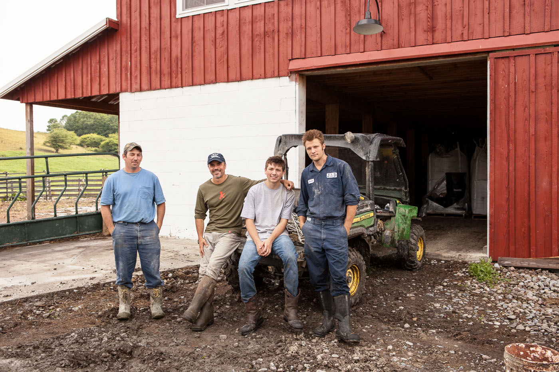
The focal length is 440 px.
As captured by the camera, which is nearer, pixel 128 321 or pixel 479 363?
pixel 479 363

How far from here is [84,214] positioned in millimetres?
10086

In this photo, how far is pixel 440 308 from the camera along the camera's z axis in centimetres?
517

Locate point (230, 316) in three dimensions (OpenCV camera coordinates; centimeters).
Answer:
(-53, 141, 479)

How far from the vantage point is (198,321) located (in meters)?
4.35

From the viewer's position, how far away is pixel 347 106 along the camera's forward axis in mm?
12344

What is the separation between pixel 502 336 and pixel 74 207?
17166 mm

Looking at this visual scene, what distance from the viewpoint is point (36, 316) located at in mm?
4840

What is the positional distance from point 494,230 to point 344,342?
13.7 ft

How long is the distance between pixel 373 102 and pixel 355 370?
11.2 m

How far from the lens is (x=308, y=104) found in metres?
13.7

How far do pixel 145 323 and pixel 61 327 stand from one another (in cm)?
84

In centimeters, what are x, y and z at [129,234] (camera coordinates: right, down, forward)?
(-160, 52, 472)

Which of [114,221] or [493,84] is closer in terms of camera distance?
[114,221]

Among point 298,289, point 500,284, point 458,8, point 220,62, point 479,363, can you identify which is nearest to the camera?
point 479,363

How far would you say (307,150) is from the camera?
168 inches

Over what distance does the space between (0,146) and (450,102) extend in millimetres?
65973

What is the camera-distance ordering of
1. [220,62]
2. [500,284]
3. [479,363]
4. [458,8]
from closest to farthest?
[479,363], [500,284], [458,8], [220,62]

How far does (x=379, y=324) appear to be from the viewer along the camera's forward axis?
4.54 m

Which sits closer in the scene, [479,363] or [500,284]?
[479,363]

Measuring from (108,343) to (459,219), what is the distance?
37.4 feet

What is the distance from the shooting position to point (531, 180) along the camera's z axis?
22.2ft

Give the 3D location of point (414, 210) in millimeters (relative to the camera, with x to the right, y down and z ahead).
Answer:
(2018, 365, 6625)
